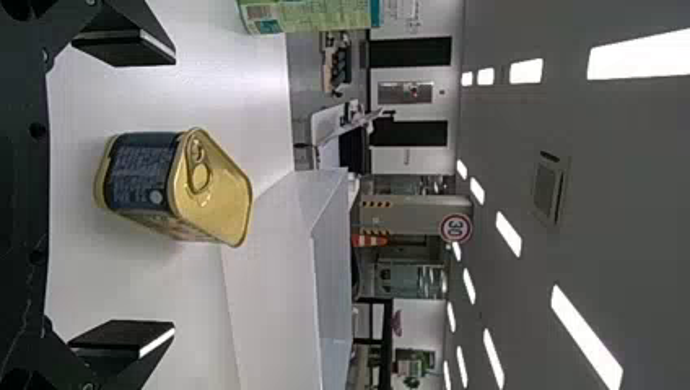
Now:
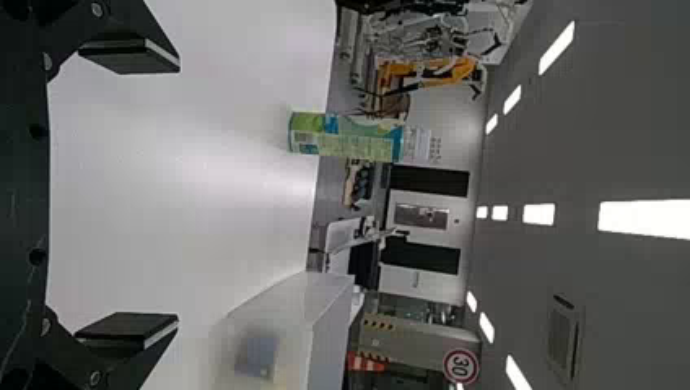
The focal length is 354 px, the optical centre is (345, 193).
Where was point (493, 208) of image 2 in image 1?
[479, 73]
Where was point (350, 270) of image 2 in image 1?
[342, 159]
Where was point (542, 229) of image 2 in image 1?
[530, 88]
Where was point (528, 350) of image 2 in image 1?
[515, 204]
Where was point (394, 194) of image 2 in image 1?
[375, 73]
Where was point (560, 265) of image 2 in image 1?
[547, 121]
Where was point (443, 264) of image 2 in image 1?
[432, 137]
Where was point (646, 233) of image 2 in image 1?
[636, 74]
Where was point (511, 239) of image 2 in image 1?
[499, 103]
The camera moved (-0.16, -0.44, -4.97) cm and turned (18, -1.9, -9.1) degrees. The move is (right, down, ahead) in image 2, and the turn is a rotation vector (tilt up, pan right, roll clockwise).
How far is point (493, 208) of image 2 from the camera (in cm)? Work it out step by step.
Same point in image 1: (479, 73)
Lens distortion: small
Corrected for the turn = (479, 73) rotated by (-18, 1.9, 9.1) degrees = (494, 210)
Shift in y = 210 - 208 = 2 px, too small to triangulate
Depth ≈ 721.2 cm
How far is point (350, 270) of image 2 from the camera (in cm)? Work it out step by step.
Same point in image 1: (342, 159)
Lens distortion: small
Corrected for the turn = (342, 159) rotated by (-18, 1.9, 9.1) degrees = (350, 272)
Shift in y = 272 - 270 = 2 px, too small to triangulate
Depth ≈ 159.0 cm
